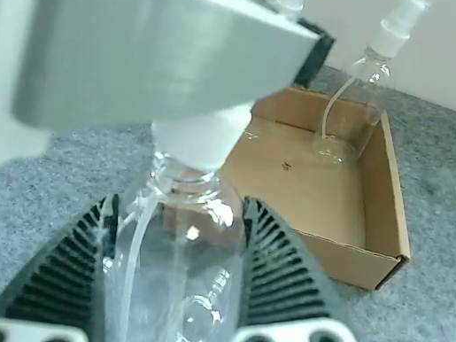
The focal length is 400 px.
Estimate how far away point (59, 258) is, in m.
0.092
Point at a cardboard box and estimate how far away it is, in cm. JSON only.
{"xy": [343, 208], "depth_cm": 30.8}
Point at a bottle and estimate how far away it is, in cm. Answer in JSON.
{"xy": [347, 125], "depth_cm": 34.6}
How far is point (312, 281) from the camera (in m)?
0.088
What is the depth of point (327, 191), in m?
0.319
